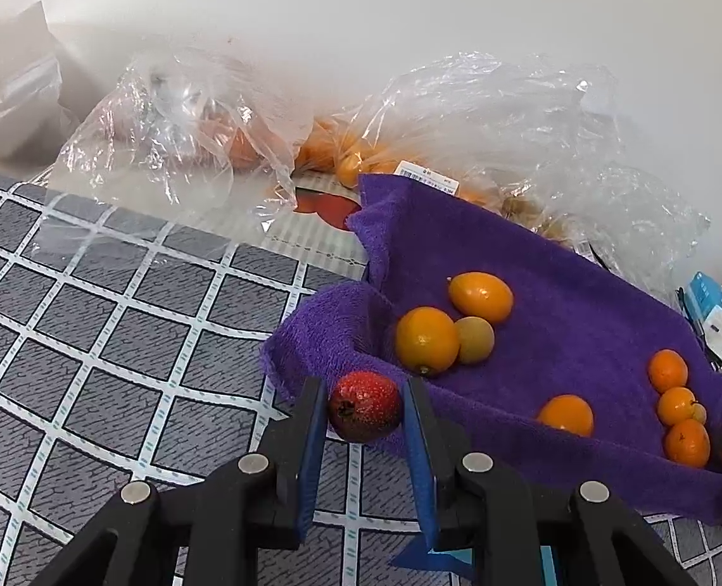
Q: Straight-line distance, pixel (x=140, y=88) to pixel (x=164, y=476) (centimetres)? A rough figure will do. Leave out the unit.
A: 27
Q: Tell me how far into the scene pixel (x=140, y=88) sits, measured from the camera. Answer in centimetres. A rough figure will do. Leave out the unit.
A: 23
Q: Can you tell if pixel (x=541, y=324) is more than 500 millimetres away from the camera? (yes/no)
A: No.
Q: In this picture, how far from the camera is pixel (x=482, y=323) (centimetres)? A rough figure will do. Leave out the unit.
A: 20
